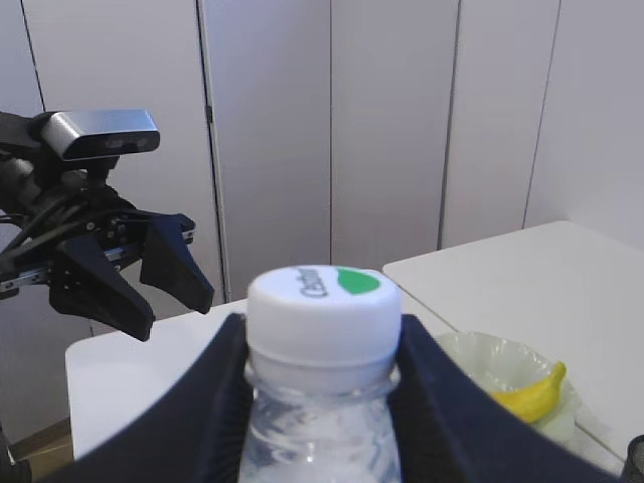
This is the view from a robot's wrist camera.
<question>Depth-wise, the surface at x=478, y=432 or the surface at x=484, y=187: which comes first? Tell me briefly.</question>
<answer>The surface at x=478, y=432 is in front.</answer>
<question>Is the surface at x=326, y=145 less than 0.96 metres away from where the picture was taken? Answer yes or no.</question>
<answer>No.</answer>
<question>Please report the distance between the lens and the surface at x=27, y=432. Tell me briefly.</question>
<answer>The surface at x=27, y=432 sits about 1.46 metres away.</answer>
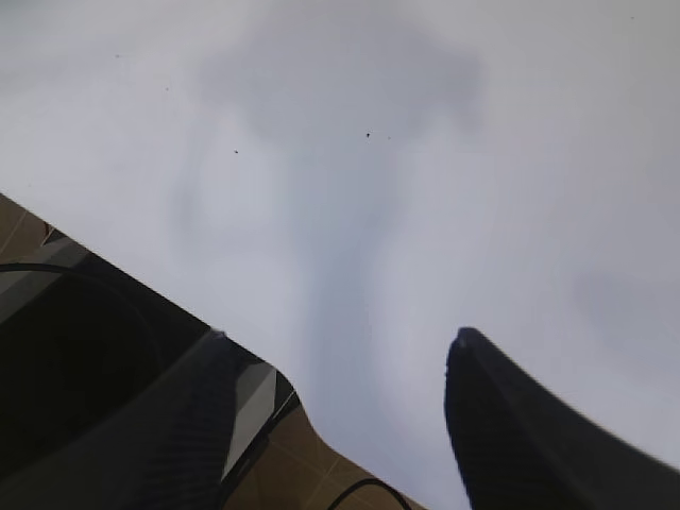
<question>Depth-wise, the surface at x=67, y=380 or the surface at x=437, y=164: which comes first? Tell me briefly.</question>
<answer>The surface at x=437, y=164 is in front.</answer>
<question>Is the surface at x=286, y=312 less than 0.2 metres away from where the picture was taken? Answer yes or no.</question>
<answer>No.</answer>
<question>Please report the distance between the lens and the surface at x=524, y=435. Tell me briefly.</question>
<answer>The surface at x=524, y=435 sits about 0.08 metres away.</answer>
